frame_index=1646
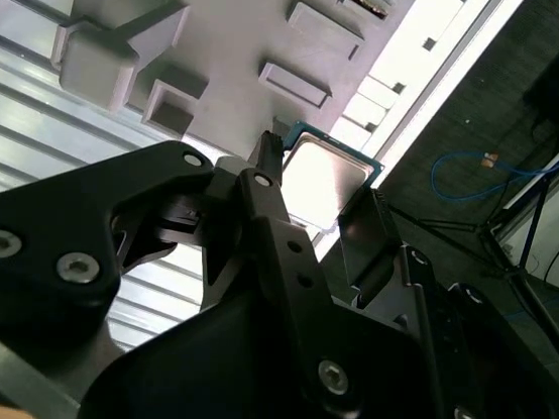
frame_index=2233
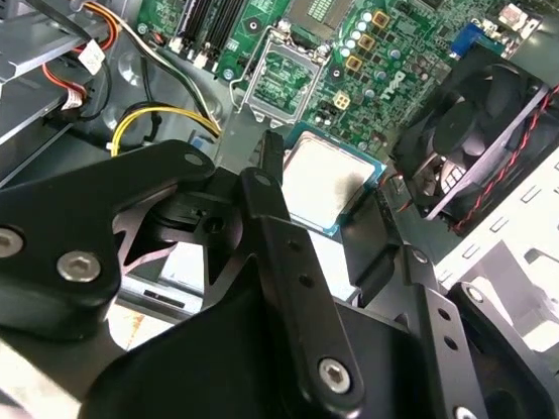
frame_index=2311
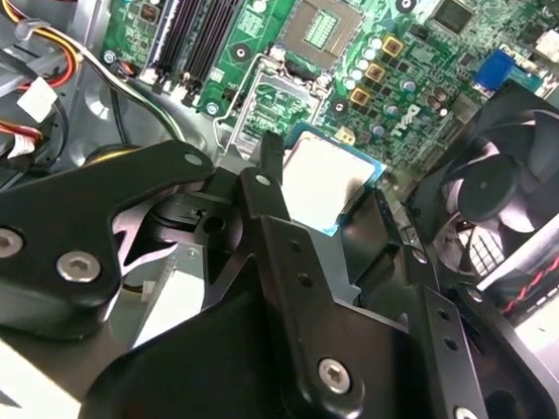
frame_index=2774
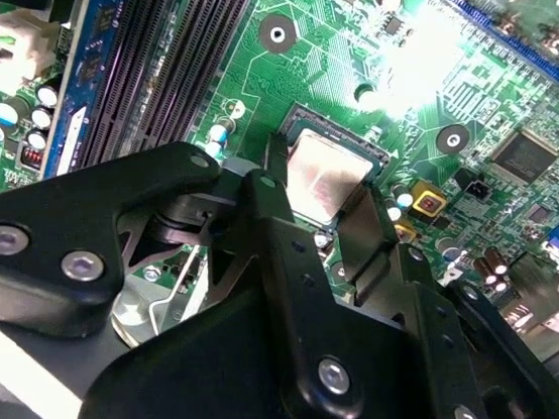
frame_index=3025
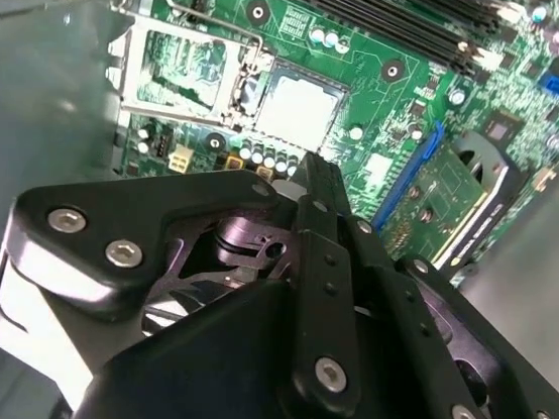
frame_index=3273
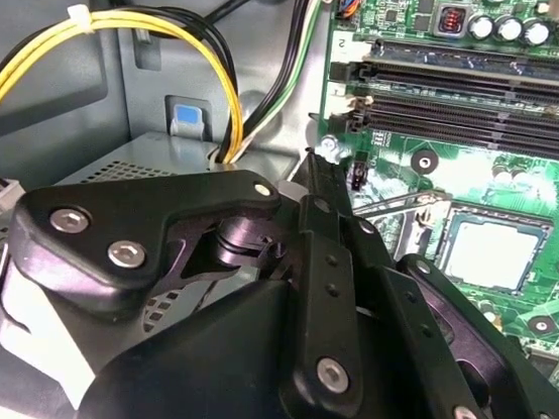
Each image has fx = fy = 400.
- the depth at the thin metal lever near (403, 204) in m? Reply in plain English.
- That's 0.186 m.
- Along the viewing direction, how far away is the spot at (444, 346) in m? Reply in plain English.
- Somewhere near 0.082 m.
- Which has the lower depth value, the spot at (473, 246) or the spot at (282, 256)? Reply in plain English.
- The spot at (282, 256) is the nearer one.
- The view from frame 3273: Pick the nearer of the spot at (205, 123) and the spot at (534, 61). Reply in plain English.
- That would be the spot at (534, 61).
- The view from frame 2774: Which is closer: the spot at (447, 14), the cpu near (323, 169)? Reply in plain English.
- The spot at (447, 14), by the look of it.
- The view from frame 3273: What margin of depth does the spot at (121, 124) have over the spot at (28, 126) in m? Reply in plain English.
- Roughly 0.056 m farther from the camera.
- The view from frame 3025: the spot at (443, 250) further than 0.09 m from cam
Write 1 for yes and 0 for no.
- 1
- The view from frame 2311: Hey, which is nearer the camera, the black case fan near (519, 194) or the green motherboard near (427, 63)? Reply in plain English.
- the black case fan
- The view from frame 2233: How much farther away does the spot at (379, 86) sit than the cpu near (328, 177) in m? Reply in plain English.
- I'd say 0.181 m.
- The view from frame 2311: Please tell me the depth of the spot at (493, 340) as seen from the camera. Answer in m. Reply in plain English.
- It's roughly 0.102 m from the lens.
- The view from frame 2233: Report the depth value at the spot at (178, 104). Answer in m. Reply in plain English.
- It's about 0.351 m away.
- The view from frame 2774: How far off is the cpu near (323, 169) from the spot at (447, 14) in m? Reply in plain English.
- I get 0.065 m.
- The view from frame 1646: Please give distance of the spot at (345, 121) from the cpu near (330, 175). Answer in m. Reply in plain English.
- The distance is about 0.215 m.
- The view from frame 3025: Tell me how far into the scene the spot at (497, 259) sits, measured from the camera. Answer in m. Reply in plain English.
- Roughly 0.264 m.
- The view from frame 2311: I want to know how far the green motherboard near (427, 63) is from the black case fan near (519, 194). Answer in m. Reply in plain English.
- It's about 0.118 m.
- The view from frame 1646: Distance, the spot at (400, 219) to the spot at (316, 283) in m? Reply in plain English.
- Around 1.407 m, point to point.
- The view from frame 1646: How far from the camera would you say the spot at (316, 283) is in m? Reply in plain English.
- Close to 0.082 m.
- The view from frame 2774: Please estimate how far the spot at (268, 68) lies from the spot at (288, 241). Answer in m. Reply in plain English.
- I get 0.072 m.
